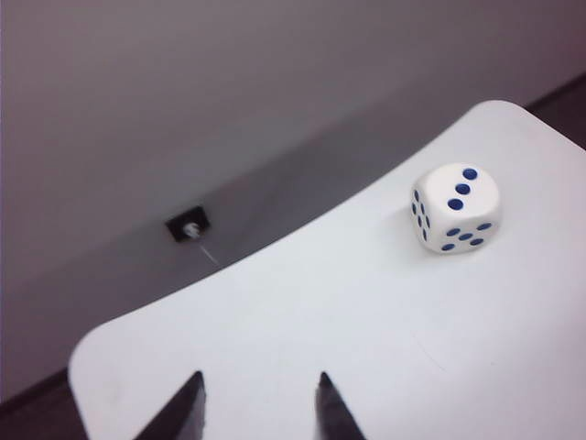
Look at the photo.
[request] What depth would a depth sensor at the camera report for the point at (149, 123)?
[reply] 28.5 inches
[request] Along the camera's viewing axis, how much farther is the point at (103, 160) than the point at (470, 233)?
[reply] 10.0 inches
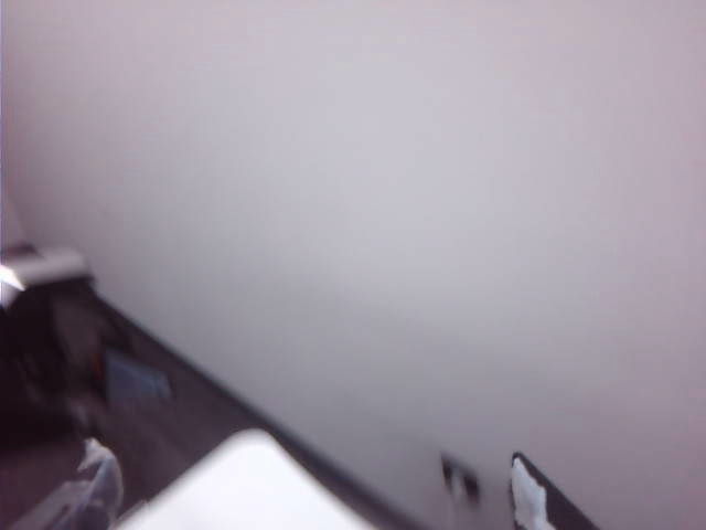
[request] What depth would a depth sensor at the camera report for the point at (35, 148)?
[reply] 83.0 inches
[request] Along the camera's viewing axis, how much farther is the point at (29, 235) than the point at (415, 99)?
[reply] 77.0 inches
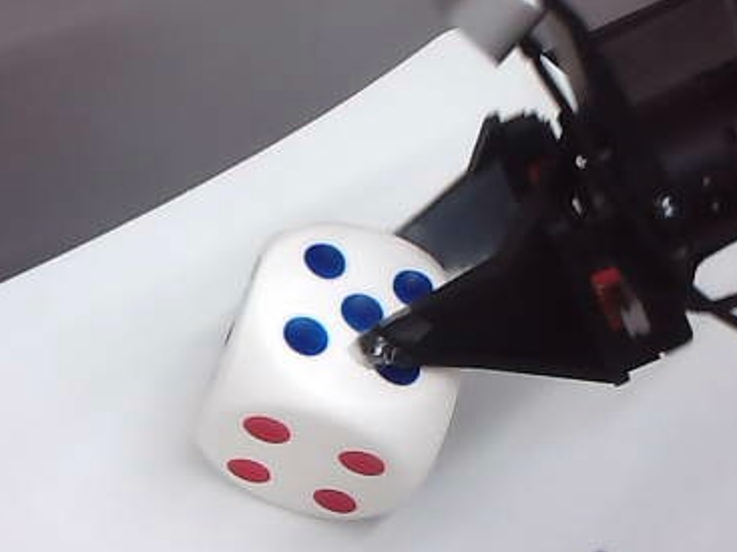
[request] What depth would a depth sensor at the camera report for the point at (73, 402)?
[reply] 13.9 inches
[request] Along the camera's viewing axis, how much farther is the point at (205, 340) than the point at (57, 490)?
[reply] 2.3 inches
